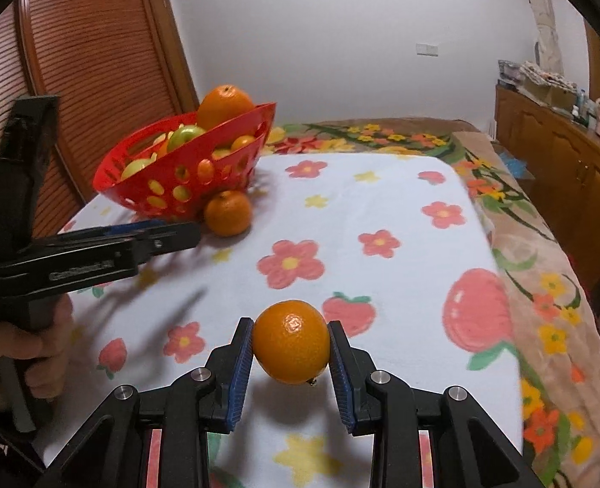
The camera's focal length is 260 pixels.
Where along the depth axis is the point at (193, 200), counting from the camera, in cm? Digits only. 23.7
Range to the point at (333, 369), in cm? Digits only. 9.7
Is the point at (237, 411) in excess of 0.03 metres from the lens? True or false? True.
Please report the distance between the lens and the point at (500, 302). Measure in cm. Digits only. 14.9
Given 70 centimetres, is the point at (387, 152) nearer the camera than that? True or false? False.
